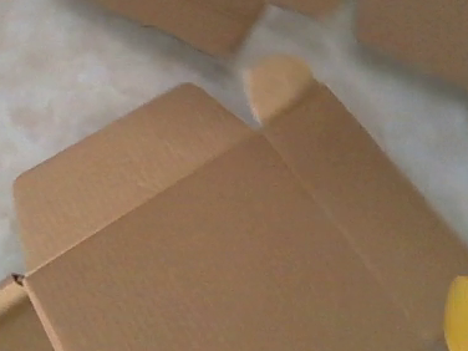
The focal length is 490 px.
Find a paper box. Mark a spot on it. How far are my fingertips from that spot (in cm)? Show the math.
Where the fingertips would meet: pixel (218, 302), depth: about 9.3 cm
Paper box: pixel (222, 264), depth: about 25.5 cm
Ahead = object depth - fingertip depth = 25.5 - 9.3 = 16.2 cm
Right of the fingertips: about 0.3 cm
Down from the fingertips: about 4.1 cm
Straight-line distance = sqrt(ahead^2 + right^2 + down^2) = sqrt(16.2^2 + 0.3^2 + 4.1^2) = 16.7 cm
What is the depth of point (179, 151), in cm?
27.7
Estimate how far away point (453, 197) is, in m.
0.294
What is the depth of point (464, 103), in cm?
31.5
